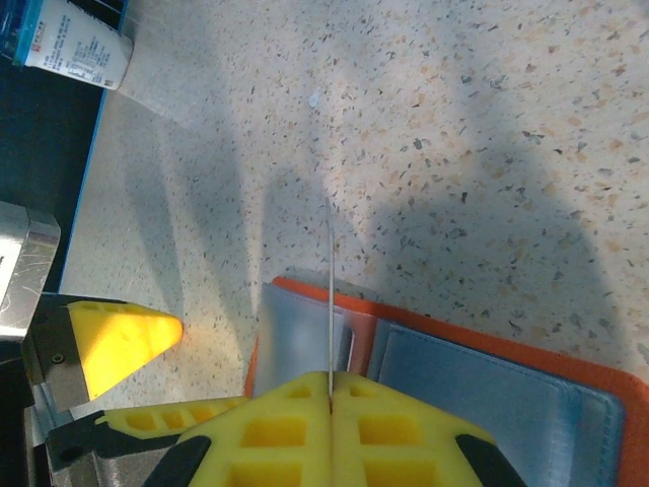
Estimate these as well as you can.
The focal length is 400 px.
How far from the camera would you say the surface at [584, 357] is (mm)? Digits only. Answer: 98
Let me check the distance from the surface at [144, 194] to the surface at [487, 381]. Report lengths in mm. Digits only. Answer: 326
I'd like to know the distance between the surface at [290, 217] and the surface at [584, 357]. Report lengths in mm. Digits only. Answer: 132
